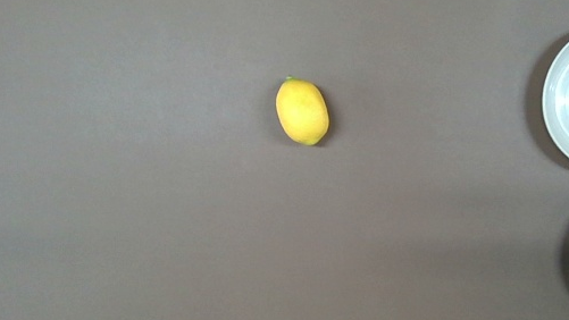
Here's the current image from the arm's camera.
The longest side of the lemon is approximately 9 centimetres.
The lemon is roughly 6 centimetres across.
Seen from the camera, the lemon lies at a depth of 53 centimetres.
